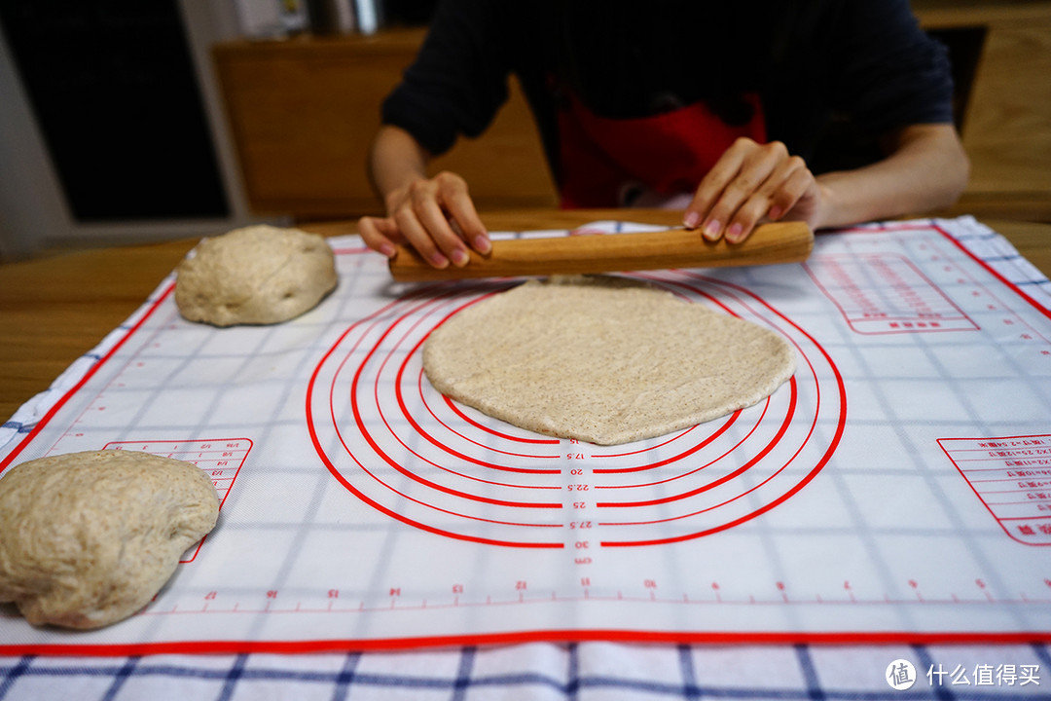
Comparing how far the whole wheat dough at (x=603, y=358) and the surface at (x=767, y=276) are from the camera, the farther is the surface at (x=767, y=276).
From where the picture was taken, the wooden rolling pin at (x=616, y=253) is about 520 millimetres away.
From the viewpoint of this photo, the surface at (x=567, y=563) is 352 millimetres away.
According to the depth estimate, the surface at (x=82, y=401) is 462 millimetres from the camera.
